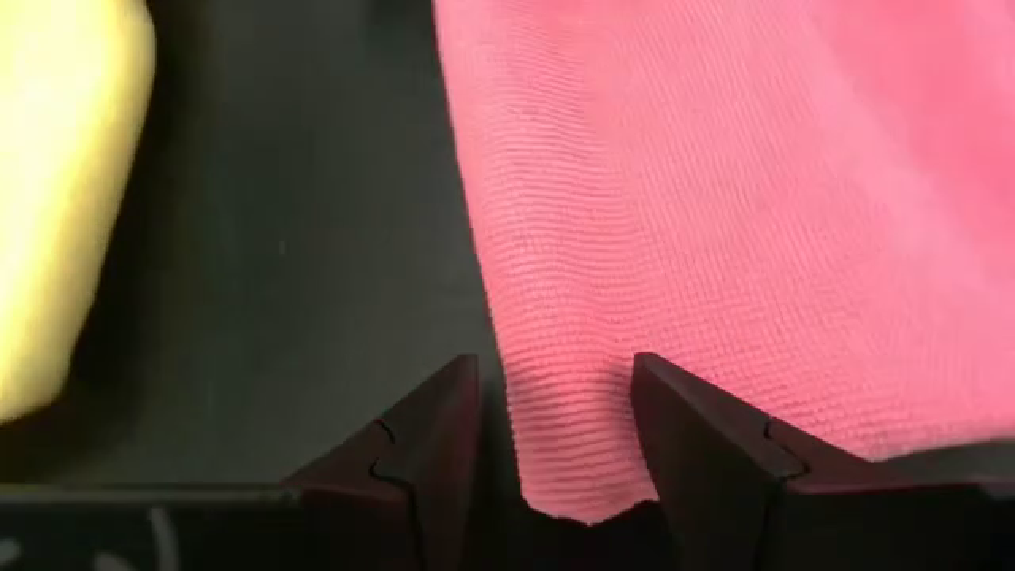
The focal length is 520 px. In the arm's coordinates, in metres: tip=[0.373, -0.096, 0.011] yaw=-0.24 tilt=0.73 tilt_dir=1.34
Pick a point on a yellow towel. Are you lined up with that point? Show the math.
Yellow towel: pixel (75, 42)
Where the gripper would land if lowered straight down: (558, 383)
Error right in the image ≈ -0.131 m
Error up in the image ≈ 0.095 m
Image right, in the arm's axes = (cos(yaw), sin(yaw)) = (cos(-0.24), sin(-0.24)) = (0.971, -0.238)
Image up, in the arm's axes = (-sin(yaw), cos(yaw)) = (0.238, 0.971)
Move = error right * image right + error up * image up = -0.131 * (0.971, -0.238) + 0.095 * (0.238, 0.971) = (-0.105, 0.123) m
New position = tip + move = (0.373, -0.096) + (-0.105, 0.123) = (0.268, 0.027) m
Length of the move = sqrt((-0.105)^2 + 0.123^2) = 0.162 m
Lined up (within 0.02 m)? 0.162 >= 0.02, so no
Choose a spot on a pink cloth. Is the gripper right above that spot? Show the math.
Pink cloth: pixel (738, 157)
Where the gripper would land if lowered straight down: (558, 383)
Error right in the image ≈ 0.050 m
Error up in the image ≈ 0.060 m
Image right, in the arm's axes = (cos(yaw), sin(yaw)) = (cos(-0.24), sin(-0.24)) = (0.971, -0.238)
Image up, in the arm's axes = (-sin(yaw), cos(yaw)) = (0.238, 0.971)
Move = error right * image right + error up * image up = 0.050 * (0.971, -0.238) + 0.060 * (0.238, 0.971) = (0.063, 0.046) m
New position = tip + move = (0.373, -0.096) + (0.063, 0.046) = (0.436, -0.050) m
Length of the move = sqrt(0.063^2 + 0.046^2) = 0.078 m
Lined up (within 0.02 m)? 0.078 >= 0.02, so no
